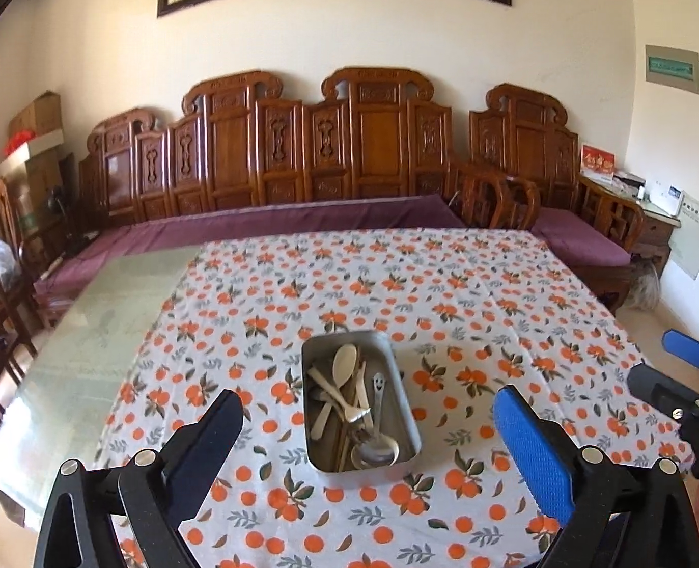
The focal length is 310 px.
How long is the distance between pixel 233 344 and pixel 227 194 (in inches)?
44.28

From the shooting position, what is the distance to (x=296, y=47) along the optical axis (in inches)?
45.78

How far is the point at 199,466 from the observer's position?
0.247 ft

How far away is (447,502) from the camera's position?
276 mm

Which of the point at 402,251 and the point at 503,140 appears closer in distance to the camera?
the point at 402,251

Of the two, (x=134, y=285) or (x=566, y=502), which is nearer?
(x=566, y=502)

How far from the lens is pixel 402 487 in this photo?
0.298m

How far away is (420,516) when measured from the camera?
10.43 inches

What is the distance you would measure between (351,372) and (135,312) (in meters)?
0.518

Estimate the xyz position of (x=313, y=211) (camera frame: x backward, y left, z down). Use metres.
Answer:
(-1.308, 0.153, -0.308)

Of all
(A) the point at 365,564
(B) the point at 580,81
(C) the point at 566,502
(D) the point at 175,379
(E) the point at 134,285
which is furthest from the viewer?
(B) the point at 580,81

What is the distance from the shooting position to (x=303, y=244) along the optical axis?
0.807 meters

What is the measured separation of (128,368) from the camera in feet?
1.469

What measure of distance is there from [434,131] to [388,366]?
1.278 m

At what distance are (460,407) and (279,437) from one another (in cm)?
24.7

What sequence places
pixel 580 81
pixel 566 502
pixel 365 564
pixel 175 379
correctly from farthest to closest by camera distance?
pixel 580 81, pixel 175 379, pixel 365 564, pixel 566 502

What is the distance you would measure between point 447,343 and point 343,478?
0.290 metres

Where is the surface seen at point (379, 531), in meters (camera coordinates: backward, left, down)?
(-0.255, -0.027, 0.260)

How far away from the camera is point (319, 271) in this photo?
2.255ft

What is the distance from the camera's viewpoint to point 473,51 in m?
1.163

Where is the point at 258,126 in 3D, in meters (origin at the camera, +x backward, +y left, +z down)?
(-1.301, 0.436, -0.745)

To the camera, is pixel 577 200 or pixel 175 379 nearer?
pixel 175 379

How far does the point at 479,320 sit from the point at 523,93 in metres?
1.432
